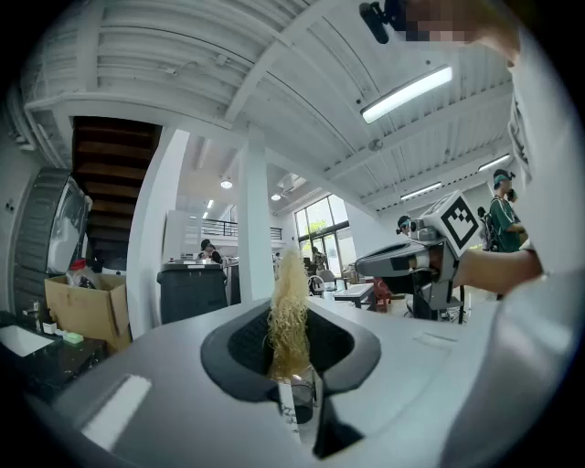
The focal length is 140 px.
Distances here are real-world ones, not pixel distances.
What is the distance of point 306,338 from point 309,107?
1901mm

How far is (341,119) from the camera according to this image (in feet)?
4.63

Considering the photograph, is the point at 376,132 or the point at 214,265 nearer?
the point at 214,265

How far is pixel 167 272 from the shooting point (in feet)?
2.70

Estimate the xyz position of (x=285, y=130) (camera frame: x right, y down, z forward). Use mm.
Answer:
(-37, -1322, 1559)

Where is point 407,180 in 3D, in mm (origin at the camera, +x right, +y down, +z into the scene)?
(3046, -1313, 2776)

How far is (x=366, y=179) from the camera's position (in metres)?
2.77

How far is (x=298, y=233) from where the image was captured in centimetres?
647.7

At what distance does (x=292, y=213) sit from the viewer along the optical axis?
6.65 m

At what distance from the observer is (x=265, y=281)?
3.324 feet

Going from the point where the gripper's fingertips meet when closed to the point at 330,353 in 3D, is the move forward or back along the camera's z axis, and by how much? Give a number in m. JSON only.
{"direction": "back", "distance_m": 0.044}

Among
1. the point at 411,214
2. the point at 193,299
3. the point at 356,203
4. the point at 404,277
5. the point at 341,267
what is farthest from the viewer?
the point at 341,267

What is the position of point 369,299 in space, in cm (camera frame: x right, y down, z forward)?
(135.3, 113.3, 196.7)

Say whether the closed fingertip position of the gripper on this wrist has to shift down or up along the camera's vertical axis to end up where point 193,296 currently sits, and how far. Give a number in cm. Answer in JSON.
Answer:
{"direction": "down", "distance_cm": 45.3}

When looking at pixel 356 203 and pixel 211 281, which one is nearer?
pixel 211 281

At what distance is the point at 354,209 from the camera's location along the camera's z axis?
5362 millimetres

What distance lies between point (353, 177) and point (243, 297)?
2.93m

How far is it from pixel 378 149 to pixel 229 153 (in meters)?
3.68

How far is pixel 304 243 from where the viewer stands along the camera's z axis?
625.3 cm

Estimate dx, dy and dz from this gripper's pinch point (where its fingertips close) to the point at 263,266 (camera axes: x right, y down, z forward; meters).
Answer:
(-0.200, 0.218, 0.929)

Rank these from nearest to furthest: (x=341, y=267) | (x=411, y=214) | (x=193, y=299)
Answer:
1. (x=193, y=299)
2. (x=411, y=214)
3. (x=341, y=267)

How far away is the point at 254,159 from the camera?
1.28 m

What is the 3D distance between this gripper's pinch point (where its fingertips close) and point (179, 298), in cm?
117.6

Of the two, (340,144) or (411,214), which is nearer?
(340,144)

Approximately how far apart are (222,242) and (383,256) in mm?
6504

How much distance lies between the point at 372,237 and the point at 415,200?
6.814ft

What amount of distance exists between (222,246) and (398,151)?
663.2 cm
